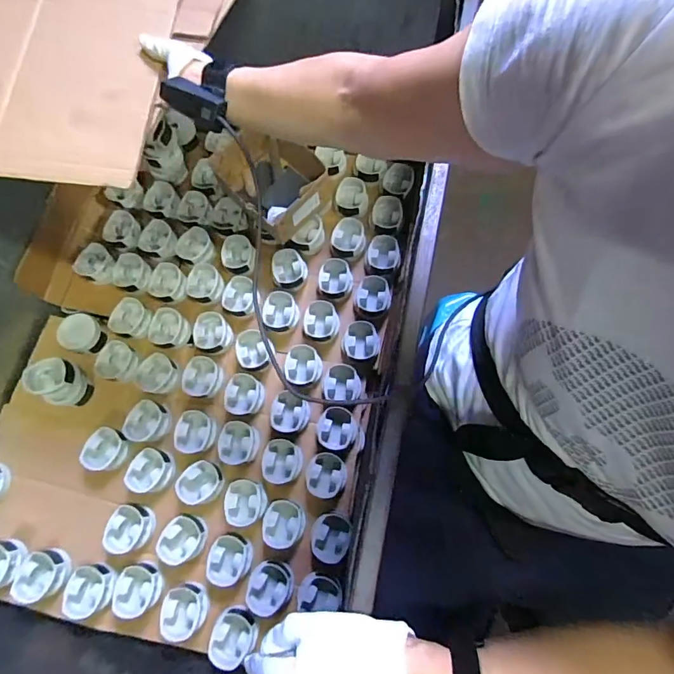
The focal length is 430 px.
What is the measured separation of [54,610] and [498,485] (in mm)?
772

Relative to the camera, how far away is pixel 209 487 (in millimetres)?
775

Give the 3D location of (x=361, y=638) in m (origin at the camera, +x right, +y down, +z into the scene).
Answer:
(0.021, 0.255, 0.365)

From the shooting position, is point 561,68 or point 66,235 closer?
point 561,68

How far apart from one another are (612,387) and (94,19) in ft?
2.437

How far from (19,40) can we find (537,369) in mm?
766

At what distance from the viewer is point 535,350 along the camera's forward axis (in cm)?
29.0

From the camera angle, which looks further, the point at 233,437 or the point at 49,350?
the point at 49,350

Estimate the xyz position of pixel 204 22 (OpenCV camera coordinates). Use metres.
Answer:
(-0.179, -0.426, 0.585)

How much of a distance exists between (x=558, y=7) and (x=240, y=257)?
77.7cm

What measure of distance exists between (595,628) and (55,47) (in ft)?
2.885

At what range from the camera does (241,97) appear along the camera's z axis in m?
0.458

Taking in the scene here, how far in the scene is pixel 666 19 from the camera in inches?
6.33

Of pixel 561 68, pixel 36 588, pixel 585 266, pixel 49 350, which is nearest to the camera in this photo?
pixel 561 68

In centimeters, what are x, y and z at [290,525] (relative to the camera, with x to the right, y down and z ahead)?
(-8.0, 32.5, 74.3)

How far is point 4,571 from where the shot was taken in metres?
0.736

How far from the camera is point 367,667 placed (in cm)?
35.4

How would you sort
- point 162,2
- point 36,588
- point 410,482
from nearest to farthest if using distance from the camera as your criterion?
point 410,482, point 162,2, point 36,588

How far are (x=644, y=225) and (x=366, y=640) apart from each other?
0.367m

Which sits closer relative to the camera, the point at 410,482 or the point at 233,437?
the point at 410,482

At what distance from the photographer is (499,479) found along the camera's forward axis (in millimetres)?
434

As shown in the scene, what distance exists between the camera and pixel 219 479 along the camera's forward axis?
2.544 feet

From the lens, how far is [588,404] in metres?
0.266
